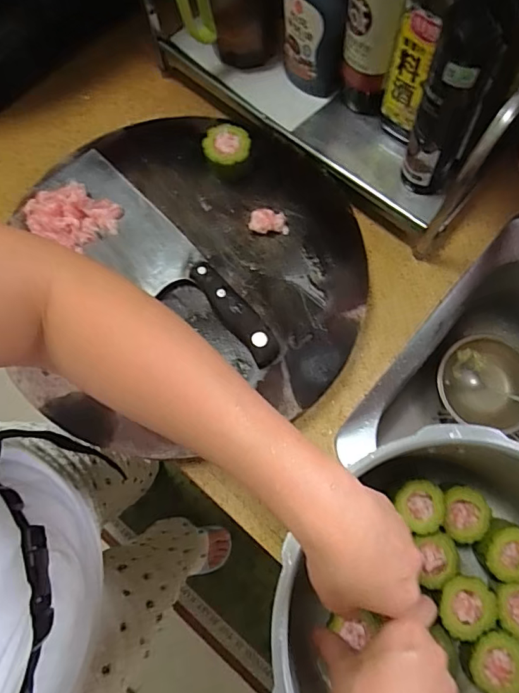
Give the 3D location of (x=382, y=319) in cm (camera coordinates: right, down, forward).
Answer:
(13.0, -2.9, 48.1)

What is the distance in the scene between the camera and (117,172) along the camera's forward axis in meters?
0.506

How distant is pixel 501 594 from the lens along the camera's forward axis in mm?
359

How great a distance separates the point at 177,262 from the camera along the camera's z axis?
46.0 centimetres

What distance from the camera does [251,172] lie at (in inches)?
20.04

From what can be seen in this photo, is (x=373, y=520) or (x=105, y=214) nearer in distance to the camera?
(x=373, y=520)

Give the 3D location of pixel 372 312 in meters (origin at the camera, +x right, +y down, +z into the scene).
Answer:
(0.121, -0.036, 0.483)

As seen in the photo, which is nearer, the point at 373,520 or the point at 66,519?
the point at 373,520

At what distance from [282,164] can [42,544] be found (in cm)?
41.4

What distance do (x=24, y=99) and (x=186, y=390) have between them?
562 mm

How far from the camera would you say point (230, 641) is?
107.6 cm

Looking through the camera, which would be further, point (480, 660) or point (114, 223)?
point (114, 223)

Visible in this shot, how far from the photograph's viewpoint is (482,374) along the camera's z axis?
0.629 metres

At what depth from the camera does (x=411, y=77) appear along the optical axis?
1.422 ft

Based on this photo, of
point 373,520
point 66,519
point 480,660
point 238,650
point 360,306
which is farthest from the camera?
point 238,650

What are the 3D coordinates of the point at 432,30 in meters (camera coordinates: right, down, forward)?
(0.148, -0.269, 0.385)

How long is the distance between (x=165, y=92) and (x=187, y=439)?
50.5 centimetres

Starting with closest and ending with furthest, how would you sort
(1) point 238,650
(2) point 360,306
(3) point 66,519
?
(3) point 66,519 → (2) point 360,306 → (1) point 238,650

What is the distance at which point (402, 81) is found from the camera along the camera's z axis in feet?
1.453

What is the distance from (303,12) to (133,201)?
0.808 ft

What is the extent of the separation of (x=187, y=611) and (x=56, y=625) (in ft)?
2.782

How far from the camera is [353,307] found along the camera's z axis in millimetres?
442

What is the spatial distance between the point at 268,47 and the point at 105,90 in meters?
0.218
